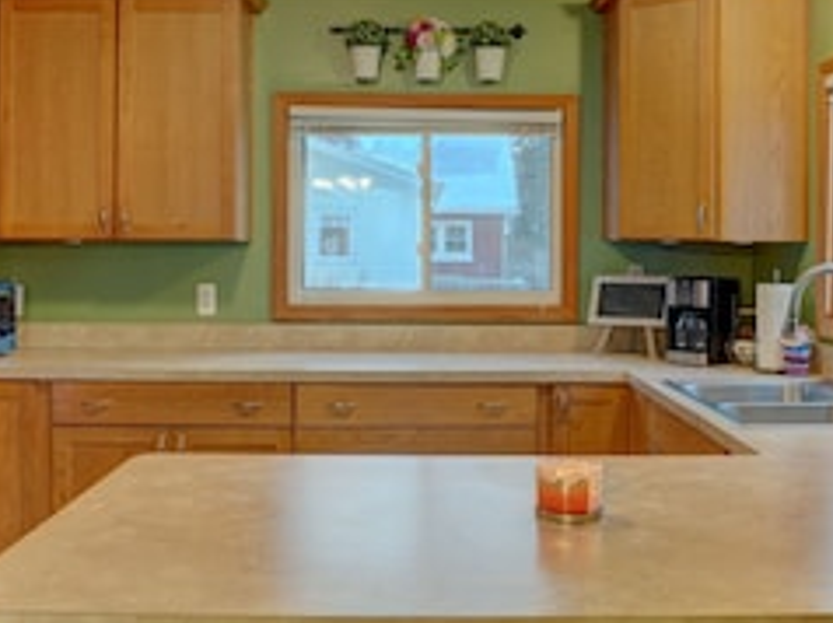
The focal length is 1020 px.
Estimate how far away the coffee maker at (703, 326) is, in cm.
349.8
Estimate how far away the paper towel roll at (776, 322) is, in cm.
335.6
